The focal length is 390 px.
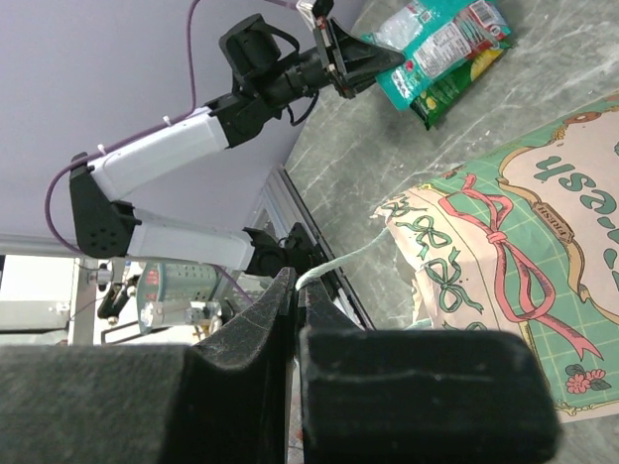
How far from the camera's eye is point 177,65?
710 millimetres

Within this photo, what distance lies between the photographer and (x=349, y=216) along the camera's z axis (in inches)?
27.38

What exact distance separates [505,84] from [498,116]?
3.9 cm

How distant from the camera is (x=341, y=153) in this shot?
736mm

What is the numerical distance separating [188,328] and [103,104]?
76.7cm

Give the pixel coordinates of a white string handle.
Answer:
(321, 271)

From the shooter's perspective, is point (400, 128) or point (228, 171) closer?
point (400, 128)

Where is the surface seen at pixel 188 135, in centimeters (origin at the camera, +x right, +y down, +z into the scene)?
(-16.3, -13.1, 52.7)

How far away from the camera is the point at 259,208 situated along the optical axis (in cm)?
98.9

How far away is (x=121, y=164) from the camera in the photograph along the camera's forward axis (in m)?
0.51

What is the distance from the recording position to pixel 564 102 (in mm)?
412

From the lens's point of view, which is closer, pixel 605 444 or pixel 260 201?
pixel 605 444

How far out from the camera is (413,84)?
50.6 cm

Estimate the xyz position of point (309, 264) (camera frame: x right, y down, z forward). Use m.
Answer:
(-0.001, 0.062, 0.759)

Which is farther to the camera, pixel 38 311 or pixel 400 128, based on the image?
pixel 38 311

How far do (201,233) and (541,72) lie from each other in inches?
19.78

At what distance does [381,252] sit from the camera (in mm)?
621

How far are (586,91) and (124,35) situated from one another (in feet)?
2.21
